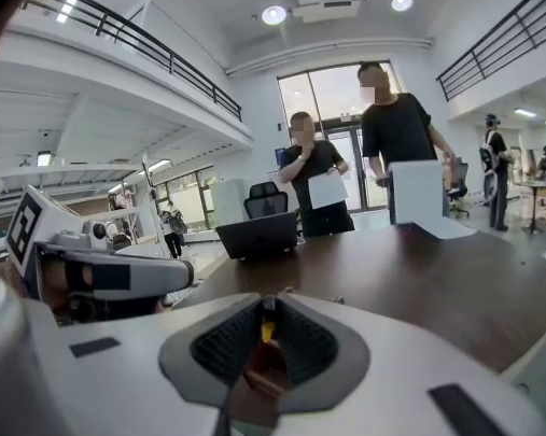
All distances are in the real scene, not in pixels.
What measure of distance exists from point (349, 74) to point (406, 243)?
16.606 feet

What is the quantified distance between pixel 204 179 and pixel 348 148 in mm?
4241

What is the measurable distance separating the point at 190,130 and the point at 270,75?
9.278ft

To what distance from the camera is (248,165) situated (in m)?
4.06

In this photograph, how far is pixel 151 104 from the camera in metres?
1.38

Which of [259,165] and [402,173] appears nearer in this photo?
[402,173]

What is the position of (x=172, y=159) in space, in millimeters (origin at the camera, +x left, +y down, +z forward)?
(2719, -1560, 3840)

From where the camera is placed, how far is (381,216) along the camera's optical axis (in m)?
3.46

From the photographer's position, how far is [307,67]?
131.26 inches

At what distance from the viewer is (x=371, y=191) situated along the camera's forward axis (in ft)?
12.74

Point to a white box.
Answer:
(417,193)

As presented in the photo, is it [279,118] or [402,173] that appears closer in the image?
[402,173]

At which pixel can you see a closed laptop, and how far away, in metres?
[257,235], 0.609 metres

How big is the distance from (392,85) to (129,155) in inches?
266.70

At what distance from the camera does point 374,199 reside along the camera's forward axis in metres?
3.91

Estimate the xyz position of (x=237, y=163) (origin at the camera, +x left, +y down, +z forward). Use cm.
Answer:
(94.1, -145.1, 410.5)

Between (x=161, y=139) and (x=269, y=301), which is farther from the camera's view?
(x=161, y=139)

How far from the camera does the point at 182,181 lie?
4876 millimetres

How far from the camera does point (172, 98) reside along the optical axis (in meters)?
1.58
